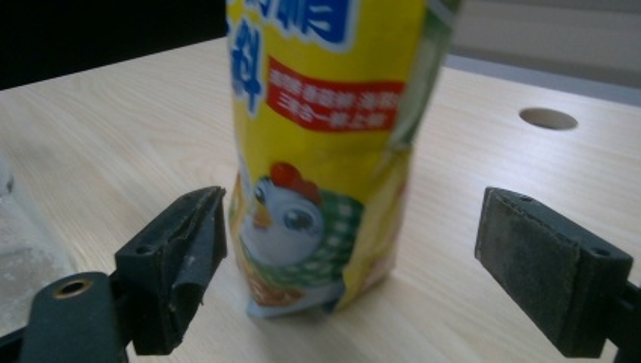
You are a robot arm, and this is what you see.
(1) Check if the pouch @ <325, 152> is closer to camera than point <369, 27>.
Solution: No.
